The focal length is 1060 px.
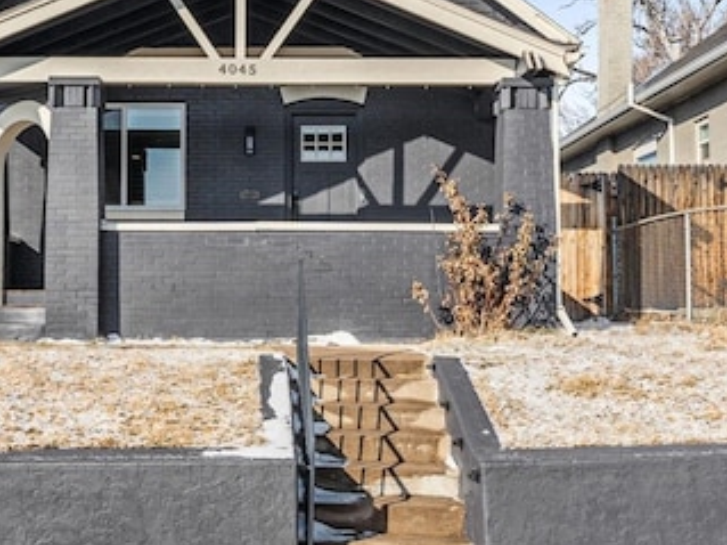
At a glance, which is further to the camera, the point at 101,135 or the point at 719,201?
the point at 719,201

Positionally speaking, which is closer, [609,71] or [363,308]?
[363,308]

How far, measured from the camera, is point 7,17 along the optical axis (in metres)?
10.5

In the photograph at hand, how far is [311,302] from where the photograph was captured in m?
11.2

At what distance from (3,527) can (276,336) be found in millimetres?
5494

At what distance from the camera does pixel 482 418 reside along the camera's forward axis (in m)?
7.00

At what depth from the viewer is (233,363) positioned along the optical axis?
27.6 ft

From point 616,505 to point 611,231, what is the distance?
8550 mm

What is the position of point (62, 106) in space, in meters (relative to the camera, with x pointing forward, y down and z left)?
(10.95, -1.77, 3.20)

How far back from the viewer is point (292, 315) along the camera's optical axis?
11135 millimetres

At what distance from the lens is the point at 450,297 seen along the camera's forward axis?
11.2 m

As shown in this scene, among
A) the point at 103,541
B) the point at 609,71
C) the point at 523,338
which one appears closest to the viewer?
the point at 103,541

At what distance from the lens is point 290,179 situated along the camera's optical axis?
13.4 m

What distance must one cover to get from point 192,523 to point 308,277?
5.56m

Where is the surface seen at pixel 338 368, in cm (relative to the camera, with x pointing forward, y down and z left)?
(847, 76, 21)

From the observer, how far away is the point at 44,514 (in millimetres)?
5743

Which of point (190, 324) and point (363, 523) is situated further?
point (190, 324)

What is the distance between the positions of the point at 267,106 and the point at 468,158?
2.61 metres

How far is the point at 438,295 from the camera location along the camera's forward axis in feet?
37.1

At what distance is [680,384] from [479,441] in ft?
7.29

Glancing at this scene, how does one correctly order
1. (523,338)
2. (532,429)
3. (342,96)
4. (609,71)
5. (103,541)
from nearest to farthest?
(103,541) < (532,429) < (523,338) < (342,96) < (609,71)

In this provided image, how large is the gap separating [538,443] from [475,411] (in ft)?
1.83

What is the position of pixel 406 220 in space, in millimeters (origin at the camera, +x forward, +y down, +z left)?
(13444, -664, -536)
